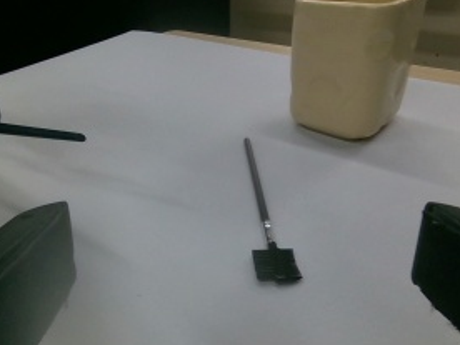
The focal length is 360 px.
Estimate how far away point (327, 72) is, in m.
0.286
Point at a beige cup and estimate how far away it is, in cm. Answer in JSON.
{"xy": [355, 27], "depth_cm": 25.5}
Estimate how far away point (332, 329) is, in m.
0.178
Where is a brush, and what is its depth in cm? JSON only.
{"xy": [275, 262], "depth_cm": 21.1}
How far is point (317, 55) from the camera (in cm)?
28.6
